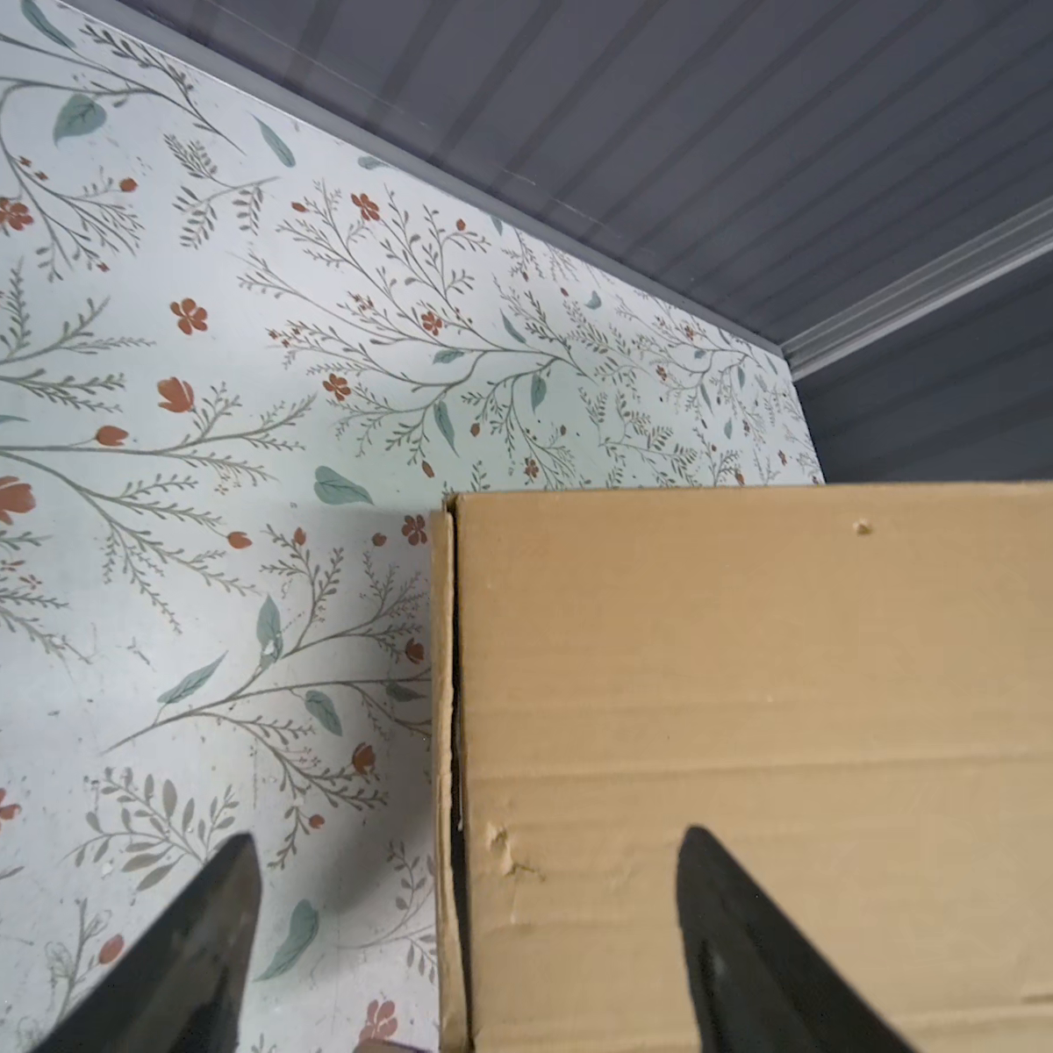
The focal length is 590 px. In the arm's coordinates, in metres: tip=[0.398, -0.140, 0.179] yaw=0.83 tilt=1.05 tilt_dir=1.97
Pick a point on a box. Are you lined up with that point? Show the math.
Box: pixel (872, 677)
Going straight down, the gripper lands at: (194, 848)
Error right in the image ~ 0.170 m
Error up in the image ~ 0.048 m
Image right, in the arm's axes = (cos(yaw), sin(yaw)) = (cos(0.83), sin(0.83)) = (0.675, 0.738)
Image up, in the arm's axes = (-sin(yaw), cos(yaw)) = (-0.738, 0.675)
Move = error right * image right + error up * image up = 0.170 * (0.675, 0.738) + 0.048 * (-0.738, 0.675) = (0.079, 0.158) m
Target = tip + move = (0.398, -0.140) + (0.079, 0.158) = (0.477, 0.018) m
Distance to move = sqrt(0.079**2 + 0.158**2) = 0.177 m
Lined up (within 0.02 m)? 0.177 >= 0.02, so no
